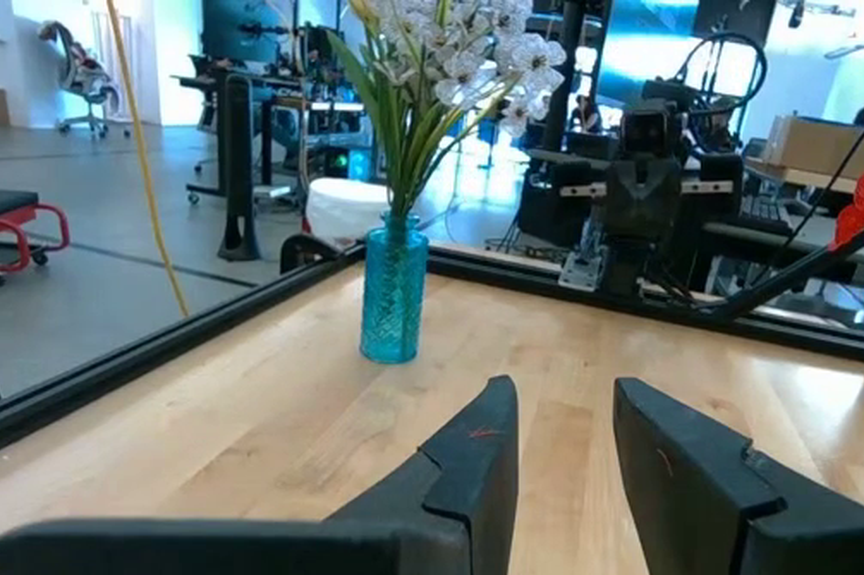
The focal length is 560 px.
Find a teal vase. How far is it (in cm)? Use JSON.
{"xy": [392, 275], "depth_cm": 49.4}
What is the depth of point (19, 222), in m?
2.763
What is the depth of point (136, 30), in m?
4.840
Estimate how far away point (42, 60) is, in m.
4.954
